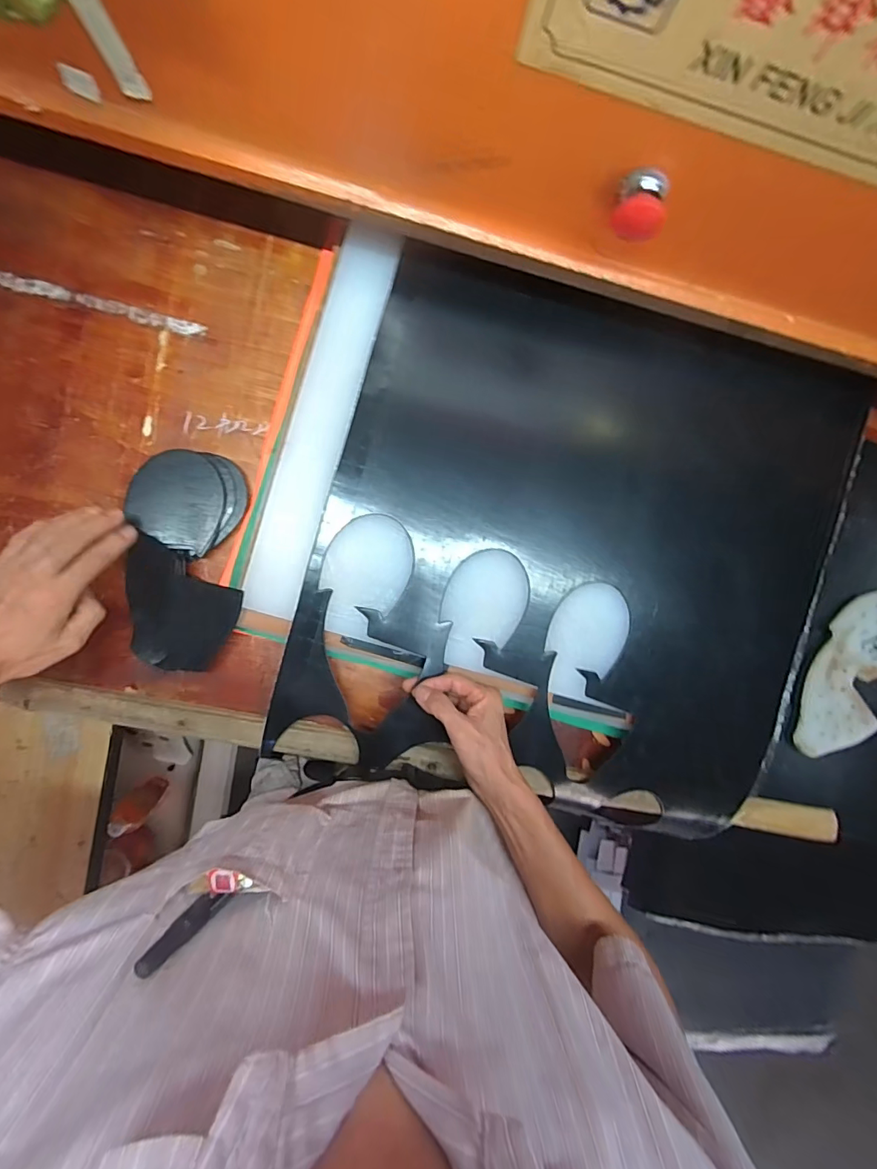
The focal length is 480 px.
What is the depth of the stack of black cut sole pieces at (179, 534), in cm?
50.4
